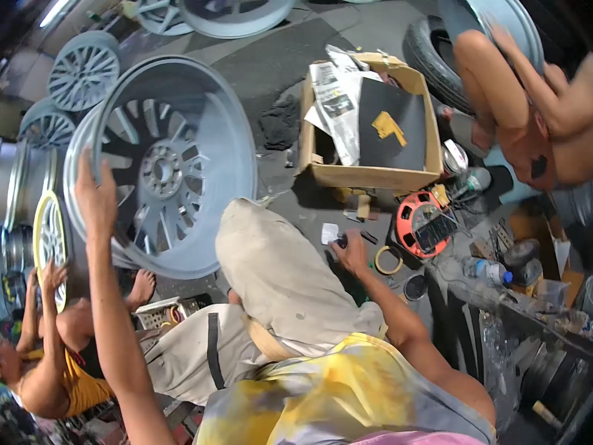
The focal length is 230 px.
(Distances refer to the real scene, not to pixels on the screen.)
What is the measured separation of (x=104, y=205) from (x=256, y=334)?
32.5 cm

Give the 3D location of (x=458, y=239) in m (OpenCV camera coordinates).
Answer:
(0.598, 0.054, 0.683)

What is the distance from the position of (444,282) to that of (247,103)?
3.156 feet

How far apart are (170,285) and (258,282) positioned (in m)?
0.747

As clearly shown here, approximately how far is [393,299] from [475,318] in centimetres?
34.1

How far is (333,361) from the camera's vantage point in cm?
29.9

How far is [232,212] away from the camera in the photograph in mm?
309

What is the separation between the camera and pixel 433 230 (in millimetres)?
597

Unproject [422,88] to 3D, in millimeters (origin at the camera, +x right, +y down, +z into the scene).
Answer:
(384, -412, 526)

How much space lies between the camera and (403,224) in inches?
24.73

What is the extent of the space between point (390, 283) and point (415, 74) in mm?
690

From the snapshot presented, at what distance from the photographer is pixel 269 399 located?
28.1 centimetres

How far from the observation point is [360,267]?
566 mm

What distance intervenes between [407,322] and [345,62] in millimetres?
668

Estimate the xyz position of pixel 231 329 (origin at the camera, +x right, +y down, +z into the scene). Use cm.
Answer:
(-13.6, 22.5, 43.1)

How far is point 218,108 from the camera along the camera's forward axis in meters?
0.612

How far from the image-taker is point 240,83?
0.805 meters

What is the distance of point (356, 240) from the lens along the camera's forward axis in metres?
0.614
